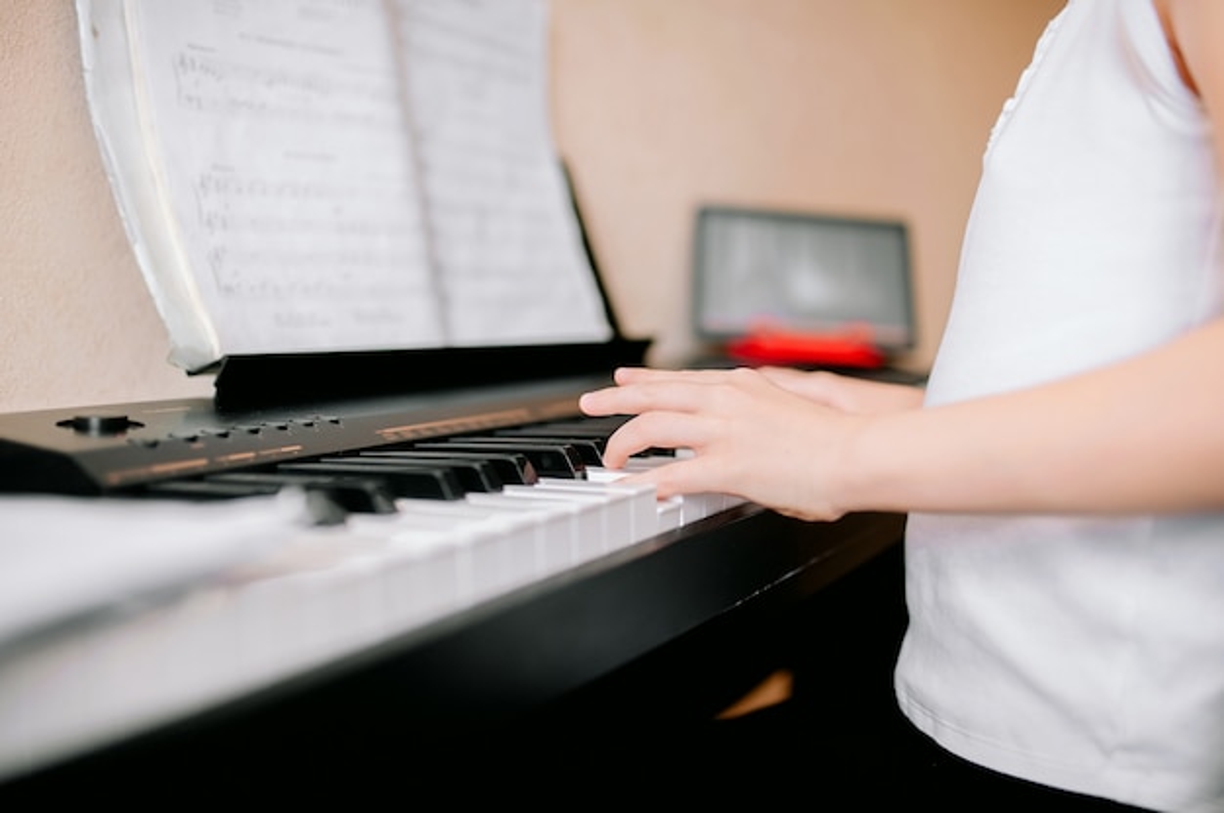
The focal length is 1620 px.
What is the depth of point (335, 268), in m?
0.916
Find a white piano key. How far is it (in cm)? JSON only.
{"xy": [485, 542], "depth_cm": 59.3}
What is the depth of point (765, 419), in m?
0.733
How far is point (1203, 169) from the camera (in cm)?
72.1
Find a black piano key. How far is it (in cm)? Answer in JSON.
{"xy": [315, 483], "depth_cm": 63.5}
